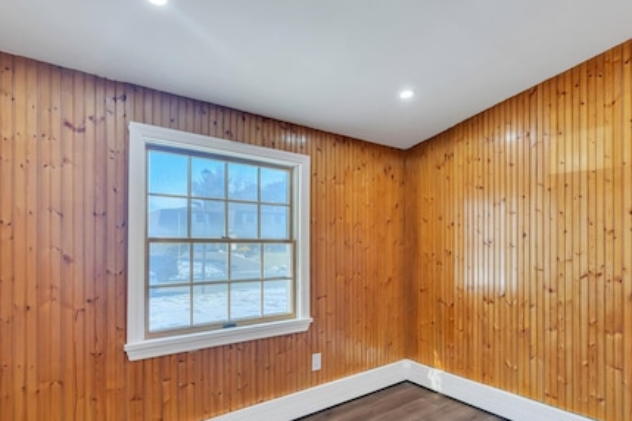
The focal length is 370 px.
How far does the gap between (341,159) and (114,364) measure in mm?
2209

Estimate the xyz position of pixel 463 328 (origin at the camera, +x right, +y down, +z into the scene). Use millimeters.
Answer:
(1322, 1062, 3079)

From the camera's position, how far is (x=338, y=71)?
92.8 inches

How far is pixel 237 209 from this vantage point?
2775 millimetres

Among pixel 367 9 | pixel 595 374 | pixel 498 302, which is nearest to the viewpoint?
pixel 367 9

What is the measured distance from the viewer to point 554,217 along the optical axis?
252 centimetres

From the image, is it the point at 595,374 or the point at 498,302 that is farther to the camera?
the point at 498,302

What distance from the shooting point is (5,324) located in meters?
1.98

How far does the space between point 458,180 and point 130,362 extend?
2849 millimetres

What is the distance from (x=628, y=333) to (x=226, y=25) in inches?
116

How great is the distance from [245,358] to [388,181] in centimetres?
205

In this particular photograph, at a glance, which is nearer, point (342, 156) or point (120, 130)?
point (120, 130)

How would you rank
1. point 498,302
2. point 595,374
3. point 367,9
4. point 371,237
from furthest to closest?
point 371,237 → point 498,302 → point 595,374 → point 367,9

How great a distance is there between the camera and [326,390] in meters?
2.93

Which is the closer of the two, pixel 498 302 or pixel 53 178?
pixel 53 178

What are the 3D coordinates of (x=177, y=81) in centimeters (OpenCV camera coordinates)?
(-81, -75, 239)

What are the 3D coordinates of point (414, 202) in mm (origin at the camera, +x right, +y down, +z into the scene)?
(1013, -67, 3646)

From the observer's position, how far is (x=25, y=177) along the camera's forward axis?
210 cm

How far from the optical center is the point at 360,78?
2.44 metres

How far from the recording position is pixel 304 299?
2.93 metres

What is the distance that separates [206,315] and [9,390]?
103 centimetres

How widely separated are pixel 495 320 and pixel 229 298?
2.12 metres

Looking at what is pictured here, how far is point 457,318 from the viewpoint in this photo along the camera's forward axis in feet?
10.3
